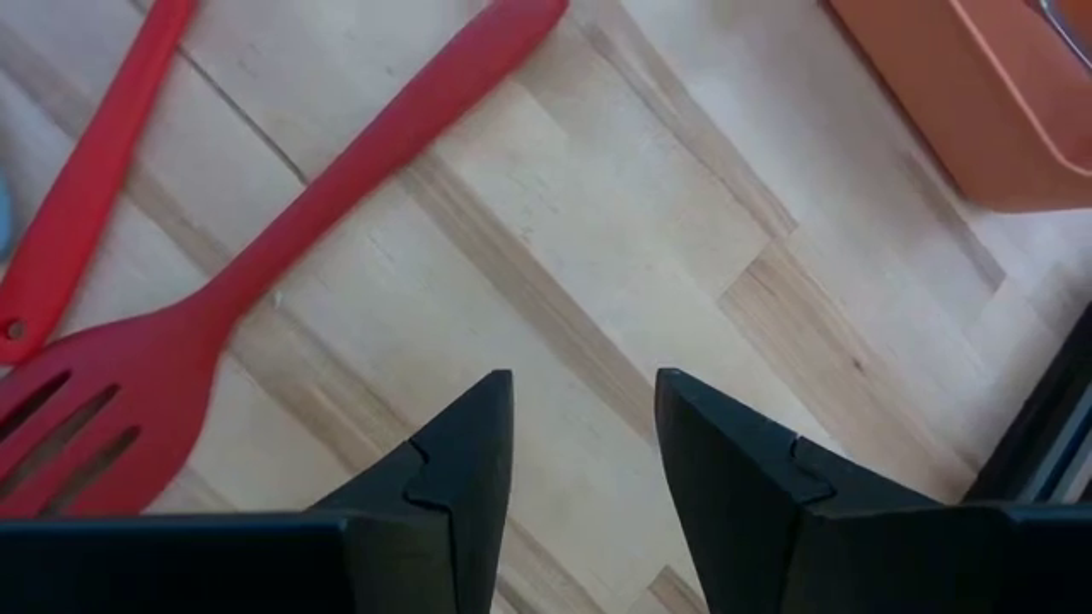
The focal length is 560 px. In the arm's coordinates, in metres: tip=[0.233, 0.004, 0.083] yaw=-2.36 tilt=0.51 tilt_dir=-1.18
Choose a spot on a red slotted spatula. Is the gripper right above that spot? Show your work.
Red slotted spatula: pixel (103, 410)
Spot straight below the gripper: (516, 383)
Gap right in the picture ≈ -0.127 m
Gap up in the picture ≈ -0.008 m
Picture right, in the arm's axes = (cos(yaw), sin(yaw)) = (cos(-2.36), sin(-2.36)) = (-0.710, -0.704)
Picture up, in the arm's axes = (-sin(yaw), cos(yaw)) = (0.704, -0.710)
Move = gap right × picture right + gap up × picture up = -0.127 × (-0.710, -0.704) + (-0.008) × (0.704, -0.710) = (0.085, 0.095) m
New position = tip + move = (0.233, 0.004) + (0.085, 0.095) = (0.318, 0.099) m
Length of the move = √(0.085² + 0.095²) = 0.127 m
Lined up (within 0.02 m)? 0.127 ≥ 0.02, so no
